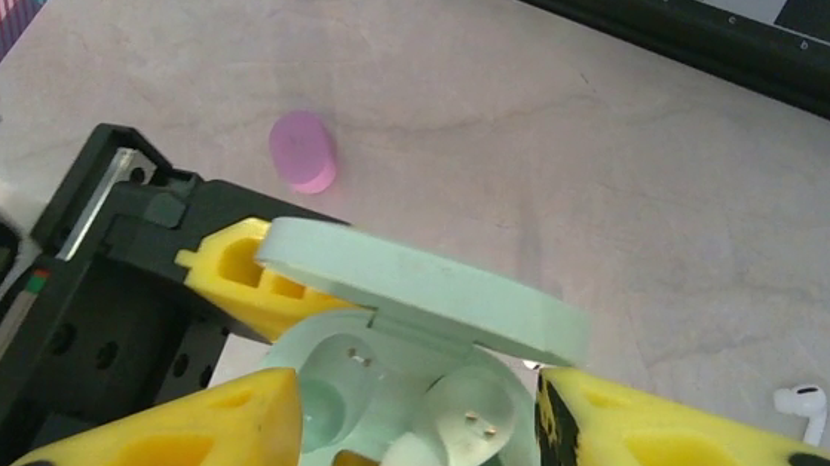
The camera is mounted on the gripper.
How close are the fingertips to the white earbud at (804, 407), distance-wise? Approximately 28.3 cm.
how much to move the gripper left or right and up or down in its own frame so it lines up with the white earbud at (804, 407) 19.3 cm to the right / 15.4 cm down.
